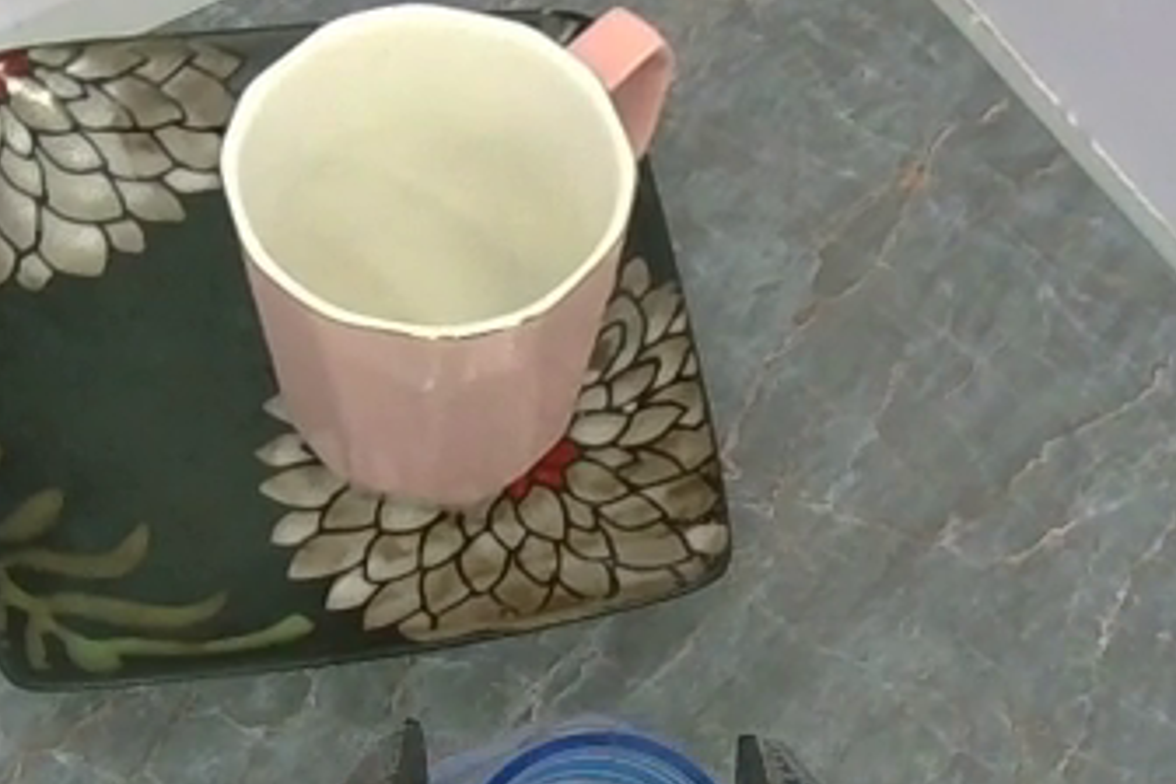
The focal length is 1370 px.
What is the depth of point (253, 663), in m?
0.35
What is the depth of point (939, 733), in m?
0.38
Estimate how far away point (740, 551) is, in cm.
39.1
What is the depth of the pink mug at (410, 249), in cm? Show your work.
Real size ≈ 11.3 cm
Edge pixels: (351, 486), (470, 11)
Size in the image = √((470 − 351)² + (486 − 11)²) = 490 px
Distance = focal length × real size / size in the image = 1370 × 11.3 / 490 = 31.6 cm
